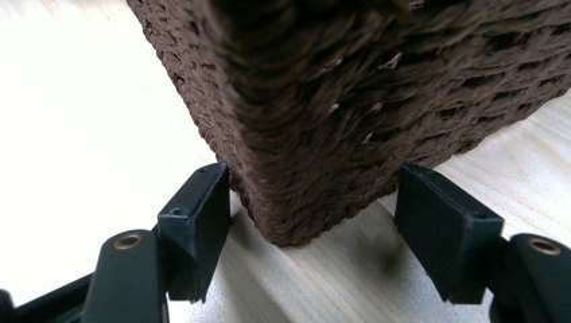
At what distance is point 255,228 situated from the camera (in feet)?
0.32

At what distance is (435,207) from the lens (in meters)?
0.07

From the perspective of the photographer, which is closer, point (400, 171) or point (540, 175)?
point (400, 171)

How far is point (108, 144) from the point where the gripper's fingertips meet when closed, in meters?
0.09

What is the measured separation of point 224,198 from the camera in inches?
3.27

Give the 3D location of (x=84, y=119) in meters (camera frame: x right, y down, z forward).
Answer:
(-0.090, -0.019, 0.131)

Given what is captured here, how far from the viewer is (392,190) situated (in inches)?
3.76

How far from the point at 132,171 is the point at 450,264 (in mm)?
112

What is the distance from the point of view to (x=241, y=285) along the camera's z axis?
94 millimetres

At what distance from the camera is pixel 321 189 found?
66mm

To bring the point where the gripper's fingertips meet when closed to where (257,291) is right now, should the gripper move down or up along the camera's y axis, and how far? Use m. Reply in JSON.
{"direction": "down", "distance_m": 0.035}

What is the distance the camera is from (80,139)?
0.12m

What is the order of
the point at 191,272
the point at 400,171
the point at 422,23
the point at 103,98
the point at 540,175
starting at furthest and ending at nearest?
the point at 103,98 > the point at 540,175 > the point at 400,171 > the point at 191,272 > the point at 422,23

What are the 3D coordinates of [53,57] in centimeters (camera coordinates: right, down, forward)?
(-12.2, -5.5, 15.3)

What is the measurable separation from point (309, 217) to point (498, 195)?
8.1 cm

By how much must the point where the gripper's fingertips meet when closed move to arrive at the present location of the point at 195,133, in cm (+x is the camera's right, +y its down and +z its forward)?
(-4.7, -1.8, 1.3)

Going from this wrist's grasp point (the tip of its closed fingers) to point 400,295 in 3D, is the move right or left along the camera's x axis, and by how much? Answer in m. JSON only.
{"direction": "right", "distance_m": 0.028}

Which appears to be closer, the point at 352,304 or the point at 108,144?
the point at 352,304

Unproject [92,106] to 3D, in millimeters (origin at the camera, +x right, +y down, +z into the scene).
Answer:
(-89, -25, 135)

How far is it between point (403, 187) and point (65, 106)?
0.15 metres

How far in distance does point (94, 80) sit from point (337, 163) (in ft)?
0.46

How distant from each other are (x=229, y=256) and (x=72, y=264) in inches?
2.11

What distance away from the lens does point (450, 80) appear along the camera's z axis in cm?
5.8

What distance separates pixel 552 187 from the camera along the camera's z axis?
0.11 metres

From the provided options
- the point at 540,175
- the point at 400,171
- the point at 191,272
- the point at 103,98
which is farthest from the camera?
the point at 103,98

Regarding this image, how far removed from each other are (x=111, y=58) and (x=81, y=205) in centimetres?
8.3

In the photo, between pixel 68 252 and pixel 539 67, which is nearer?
pixel 539 67
